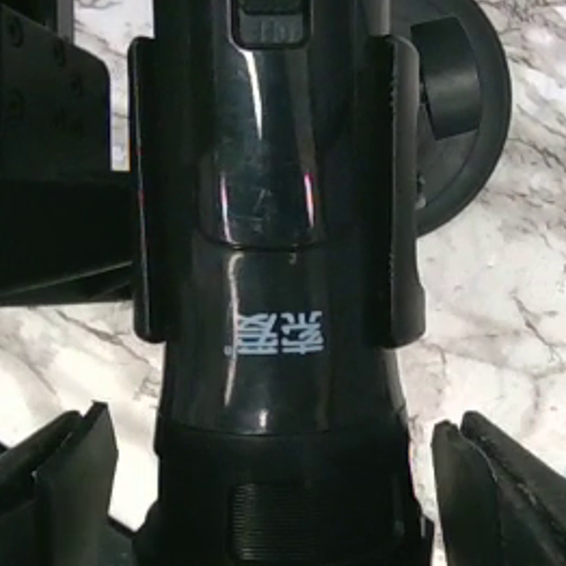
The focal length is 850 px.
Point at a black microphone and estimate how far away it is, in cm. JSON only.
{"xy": [288, 536], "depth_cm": 12.0}
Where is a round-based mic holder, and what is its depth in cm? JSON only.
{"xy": [465, 72], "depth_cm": 20.0}
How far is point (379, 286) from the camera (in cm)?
12.5
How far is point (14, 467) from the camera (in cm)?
11.2
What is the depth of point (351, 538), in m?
0.122
